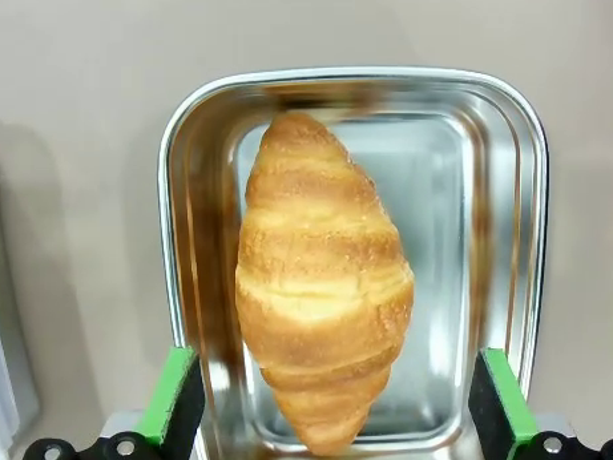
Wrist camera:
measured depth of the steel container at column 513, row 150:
15.8cm
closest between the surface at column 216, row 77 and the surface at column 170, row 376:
the surface at column 170, row 376
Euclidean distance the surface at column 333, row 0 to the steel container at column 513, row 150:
9.8cm
